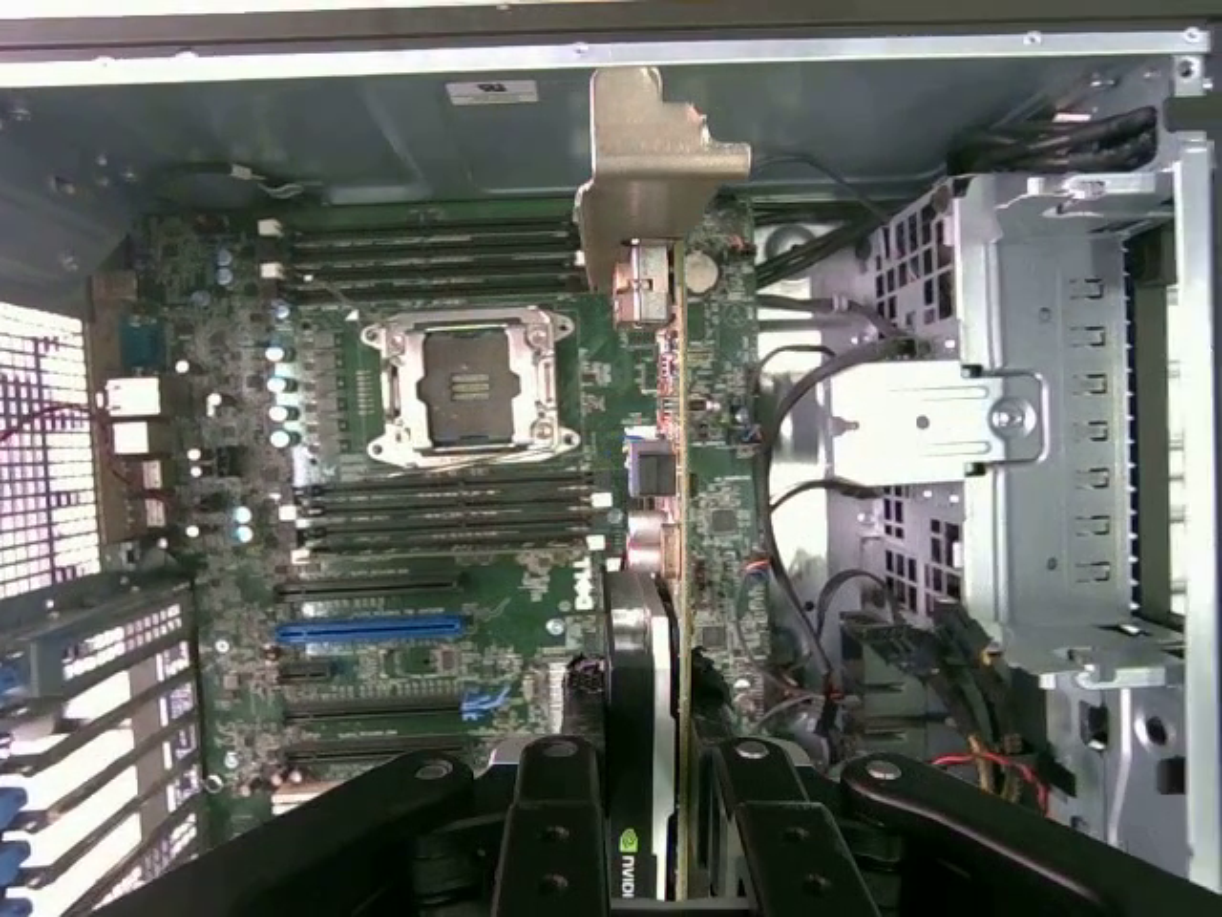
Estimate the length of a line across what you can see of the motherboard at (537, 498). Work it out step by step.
Physical span ≈ 29.3 cm
Edges: (146, 532), (749, 481)
Apparent span = √((749 − 146)² + (532 − 481)²) = 605 px
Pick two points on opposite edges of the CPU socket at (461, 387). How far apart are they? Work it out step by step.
Physical span ≈ 8.3 cm
Edges: (383, 392), (555, 383)
Apparent span = √((555 − 383)² + (392 − 383)²) = 172 px
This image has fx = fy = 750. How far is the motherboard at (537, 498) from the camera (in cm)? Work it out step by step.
Depth = focal length × physical span / apparent span = 750 × 29.3 / 605 = 36.3 cm
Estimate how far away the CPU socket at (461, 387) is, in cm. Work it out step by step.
Depth = focal length × physical span / apparent span = 750 × 8.3 / 172 = 36.2 cm
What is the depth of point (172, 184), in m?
0.32
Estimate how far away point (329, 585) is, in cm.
36.9
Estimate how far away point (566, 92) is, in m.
0.26
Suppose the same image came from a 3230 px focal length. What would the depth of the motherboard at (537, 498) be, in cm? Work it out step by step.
Depth = focal length × physical span / apparent span = 3230 × 29.3 / 605 = 156.4 cm
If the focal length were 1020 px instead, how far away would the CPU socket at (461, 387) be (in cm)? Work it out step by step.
Depth = focal length × physical span / apparent span = 1020 × 8.3 / 172 = 49.2 cm
